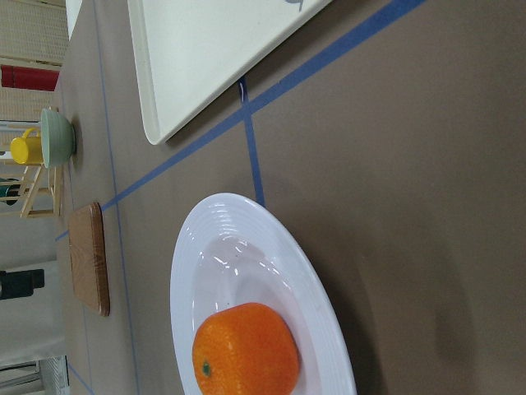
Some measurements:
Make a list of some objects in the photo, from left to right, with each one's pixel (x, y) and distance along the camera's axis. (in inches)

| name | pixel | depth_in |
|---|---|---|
| dark green cup | [6, 191] | 42.2 |
| yellow mug | [25, 150] | 36.6 |
| light green bowl | [57, 134] | 32.1 |
| brown wooden cutting board | [86, 242] | 29.6 |
| white tray | [187, 53] | 14.1 |
| white plate | [230, 251] | 11.5 |
| orange fruit | [246, 349] | 8.9 |

